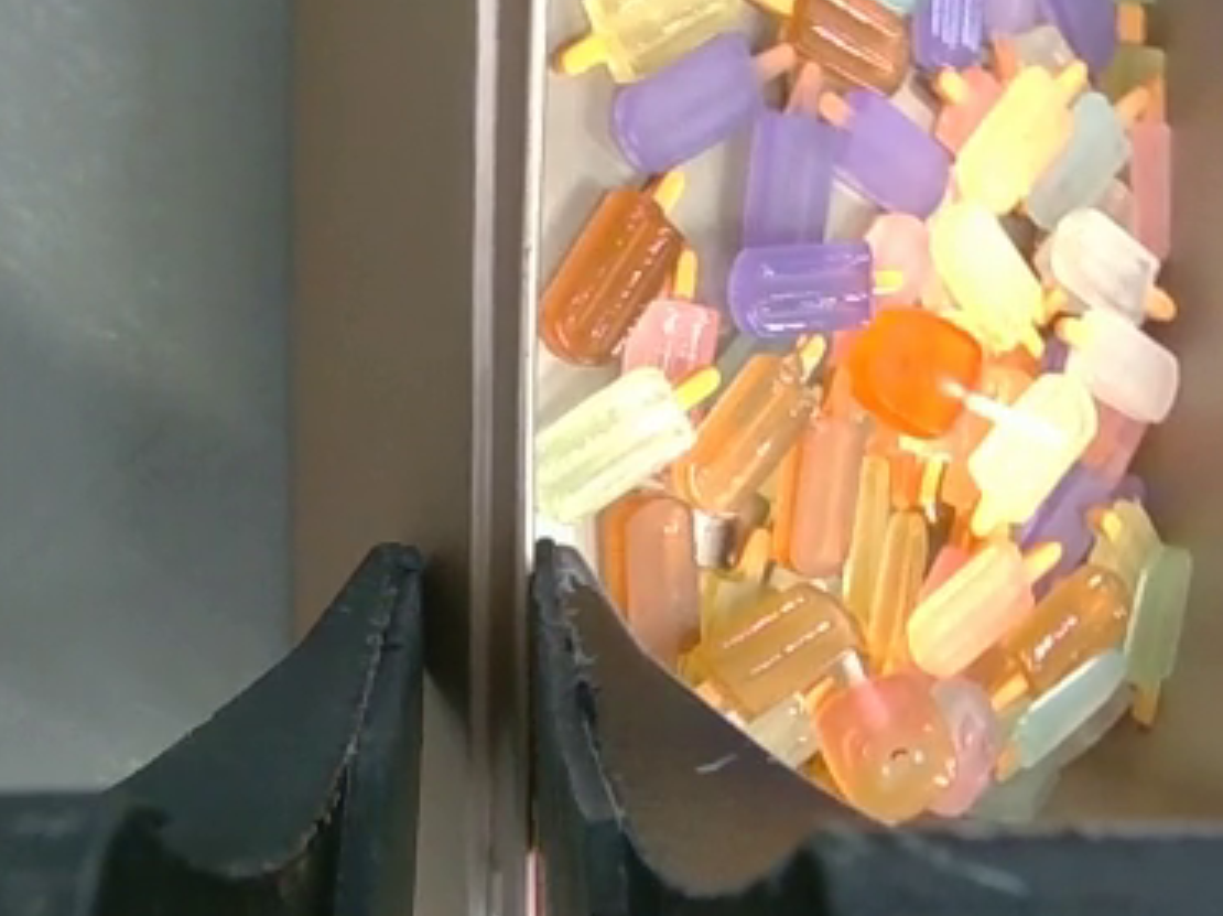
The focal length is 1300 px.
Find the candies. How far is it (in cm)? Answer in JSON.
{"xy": [884, 348], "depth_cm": 21.4}
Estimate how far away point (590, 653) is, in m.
0.11
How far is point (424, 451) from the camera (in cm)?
14.0
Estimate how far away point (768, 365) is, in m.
0.21
